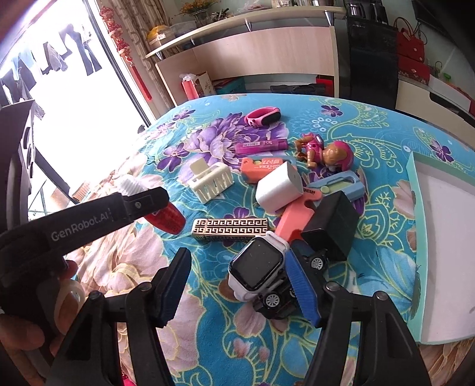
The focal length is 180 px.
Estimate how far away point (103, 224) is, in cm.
6.7
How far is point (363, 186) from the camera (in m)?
0.17
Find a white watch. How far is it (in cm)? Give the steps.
Location: (256, 266)
Edge pixels: (233, 291), (282, 238)
Span in the image = √((282 − 233)² + (291 − 238)²) = 72 px
Real span ≈ 5.2 cm
Depth = focal length × real span / span in the image = 180 × 5.2 / 72 = 13.0 cm
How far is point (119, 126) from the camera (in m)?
1.43
